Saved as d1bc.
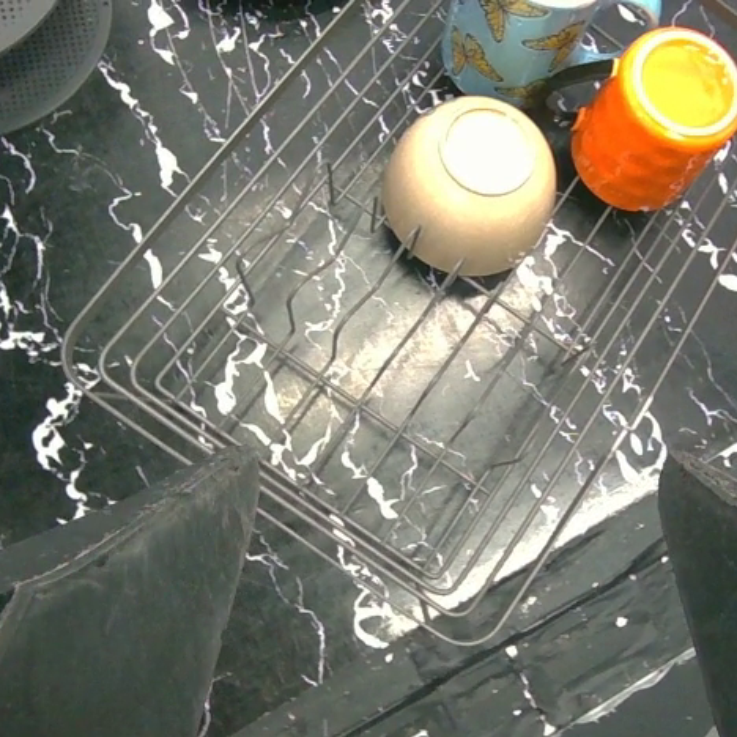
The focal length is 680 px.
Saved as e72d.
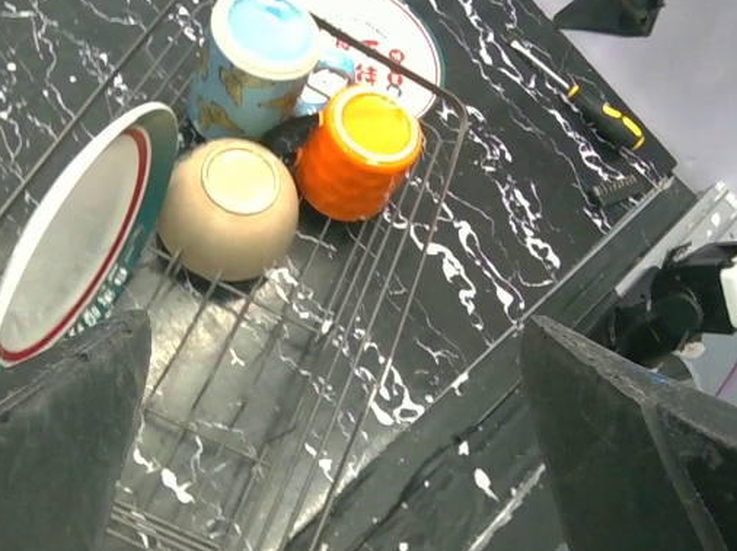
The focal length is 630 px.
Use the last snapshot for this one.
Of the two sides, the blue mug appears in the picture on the left.
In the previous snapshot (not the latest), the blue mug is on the right.
